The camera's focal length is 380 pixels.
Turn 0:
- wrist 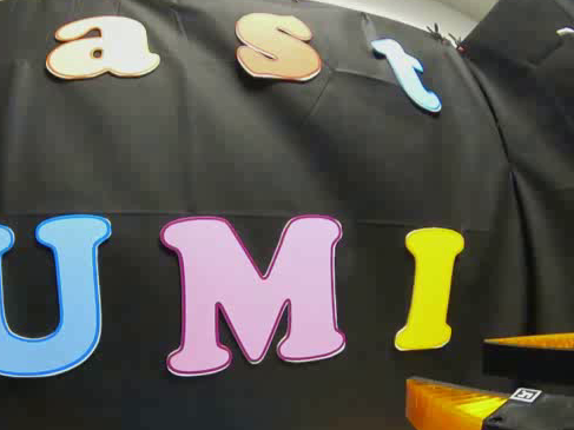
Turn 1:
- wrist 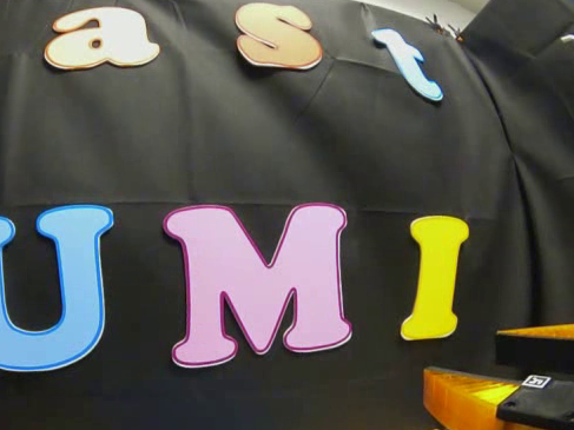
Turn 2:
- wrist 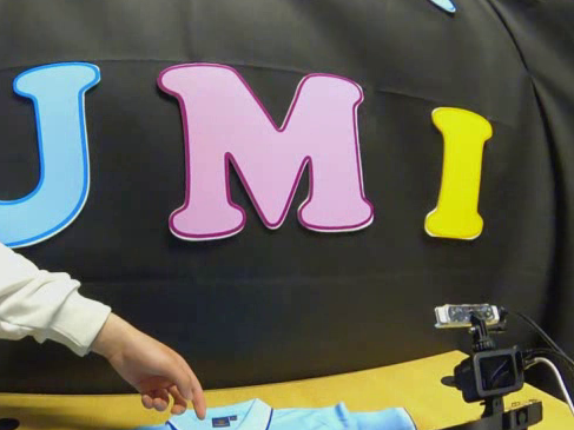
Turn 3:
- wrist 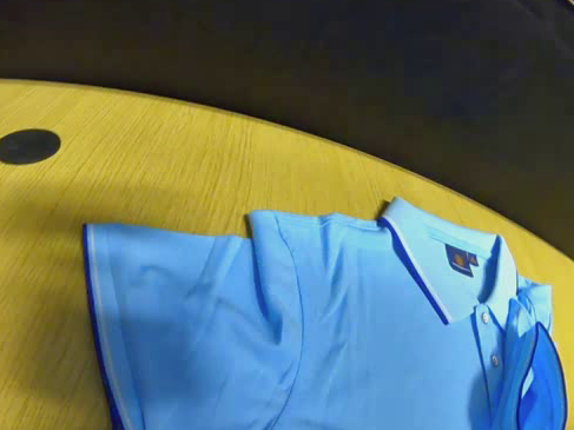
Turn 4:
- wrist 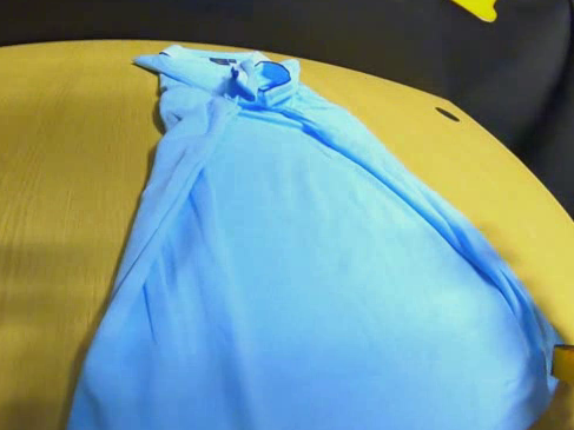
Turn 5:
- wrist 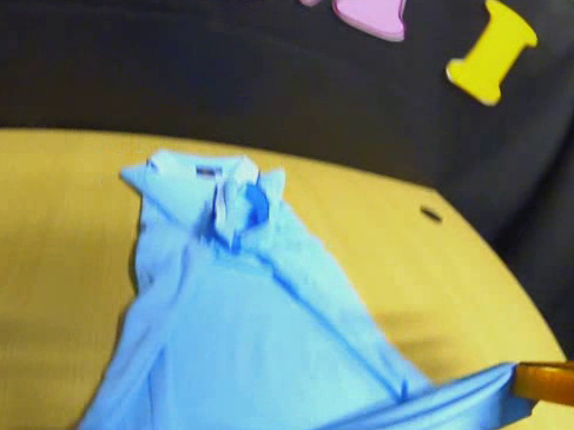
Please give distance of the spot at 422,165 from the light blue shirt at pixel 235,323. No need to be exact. Around 69 cm.
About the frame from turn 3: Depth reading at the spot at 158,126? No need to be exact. Maybe 31 cm.
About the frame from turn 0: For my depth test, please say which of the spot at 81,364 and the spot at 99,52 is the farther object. The spot at 99,52 is farther.
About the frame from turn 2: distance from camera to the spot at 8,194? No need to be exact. The camera is 43 cm from the spot at 8,194.
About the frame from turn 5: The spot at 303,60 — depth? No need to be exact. The spot at 303,60 sits about 56 cm away.
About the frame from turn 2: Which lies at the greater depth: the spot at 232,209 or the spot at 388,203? the spot at 388,203
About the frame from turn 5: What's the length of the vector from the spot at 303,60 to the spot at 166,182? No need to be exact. approx 32 cm
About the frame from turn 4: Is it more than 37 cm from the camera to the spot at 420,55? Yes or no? yes
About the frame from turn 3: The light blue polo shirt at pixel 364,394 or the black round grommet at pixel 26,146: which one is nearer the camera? The light blue polo shirt is nearer the lens.
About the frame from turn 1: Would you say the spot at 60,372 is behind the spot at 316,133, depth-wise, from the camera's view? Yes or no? no
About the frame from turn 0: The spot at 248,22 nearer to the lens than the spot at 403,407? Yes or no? no
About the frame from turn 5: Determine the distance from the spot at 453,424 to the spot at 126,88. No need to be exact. About 62 cm.
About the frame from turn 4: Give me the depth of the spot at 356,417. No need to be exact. Approximately 15 cm.
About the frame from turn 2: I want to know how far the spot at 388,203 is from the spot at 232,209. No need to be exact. About 29 cm.
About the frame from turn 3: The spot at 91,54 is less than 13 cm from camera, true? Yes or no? no
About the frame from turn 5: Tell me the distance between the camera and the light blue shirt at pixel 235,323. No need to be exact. Estimated at 29 cm.
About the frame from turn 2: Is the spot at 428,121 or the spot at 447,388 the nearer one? The spot at 447,388 is closest.
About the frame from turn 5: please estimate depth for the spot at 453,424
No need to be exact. 25 cm.
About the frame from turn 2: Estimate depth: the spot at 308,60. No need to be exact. Looks like 62 cm.
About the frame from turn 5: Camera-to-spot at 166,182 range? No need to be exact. Somewhere near 47 cm.
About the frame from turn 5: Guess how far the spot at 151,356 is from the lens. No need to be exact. That's 23 cm.
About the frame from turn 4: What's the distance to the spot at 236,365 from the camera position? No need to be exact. It's 15 cm away.
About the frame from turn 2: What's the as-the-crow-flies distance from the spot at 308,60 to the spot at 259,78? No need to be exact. About 11 cm, straight-line.
